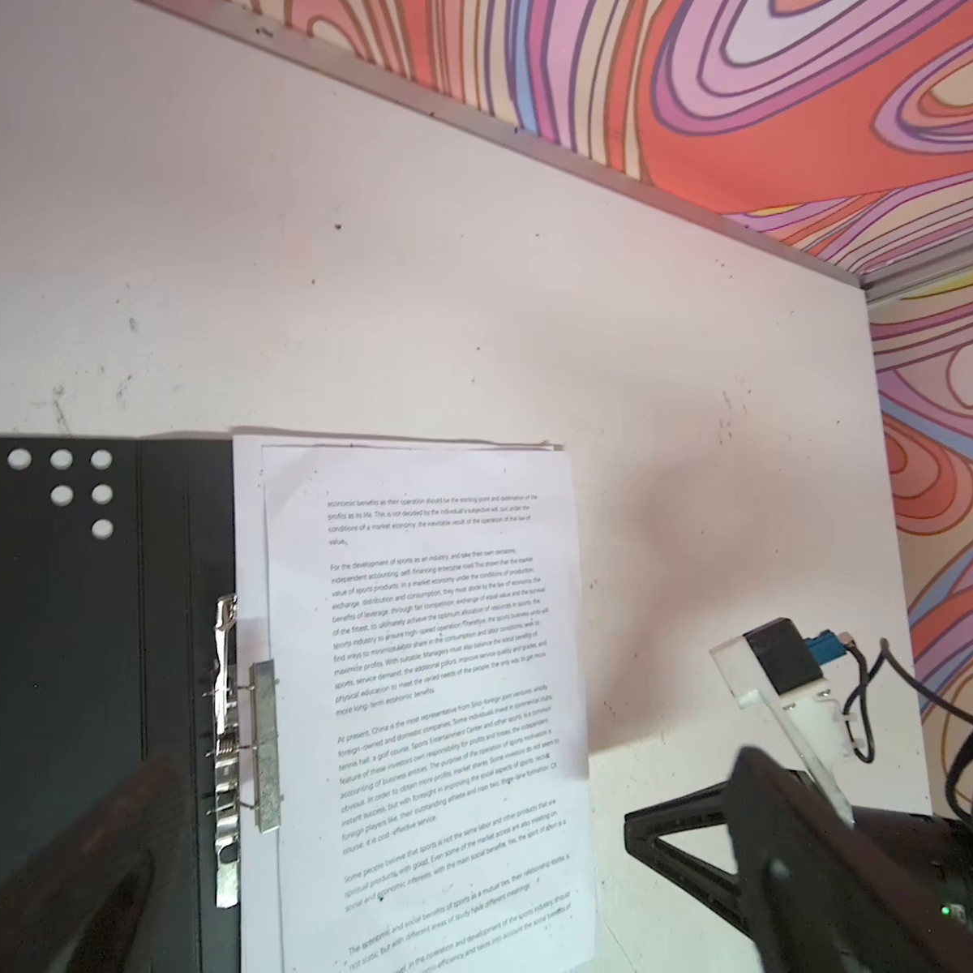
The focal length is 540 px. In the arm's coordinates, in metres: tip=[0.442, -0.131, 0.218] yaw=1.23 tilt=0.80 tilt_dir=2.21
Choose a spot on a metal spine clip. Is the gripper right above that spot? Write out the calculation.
Metal spine clip: pixel (266, 735)
Spot straight below the gripper: (231, 659)
Offset right in the picture ≈ 0.013 m
Offset up in the picture ≈ -0.029 m
Picture right, in the arm's axes = (cos(yaw), sin(yaw)) = (cos(1.23), sin(1.23)) = (0.334, 0.942)
Picture up, in the arm's axes = (-sin(yaw), cos(yaw)) = (-0.942, 0.334)
Move = offset right * picture right + offset up * picture up = 0.013 * (0.334, 0.942) + (-0.029) * (-0.942, 0.334) = (0.032, 0.003) m
Target = tip + move = (0.442, -0.131) + (0.032, 0.003) = (0.474, -0.128) m
Length of the move = sqrt(0.032^2 + 0.003^2) = 0.032 m
Lined up (within 0.02 m)? 0.032 >= 0.02, so no
